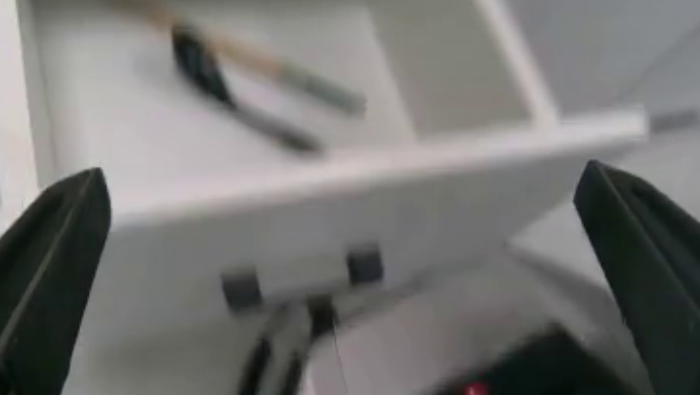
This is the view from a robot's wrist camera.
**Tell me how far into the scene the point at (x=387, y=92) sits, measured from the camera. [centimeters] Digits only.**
52.1

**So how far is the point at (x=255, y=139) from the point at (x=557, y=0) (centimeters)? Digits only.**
40.9

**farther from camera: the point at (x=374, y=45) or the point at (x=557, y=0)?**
point at (x=557, y=0)

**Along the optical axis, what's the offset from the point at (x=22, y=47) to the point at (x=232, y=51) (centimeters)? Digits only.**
18.3

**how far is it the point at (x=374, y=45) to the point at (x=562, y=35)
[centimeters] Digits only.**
36.2

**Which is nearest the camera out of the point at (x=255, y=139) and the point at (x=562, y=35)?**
point at (x=255, y=139)

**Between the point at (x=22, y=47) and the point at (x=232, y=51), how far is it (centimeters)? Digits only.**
20.0

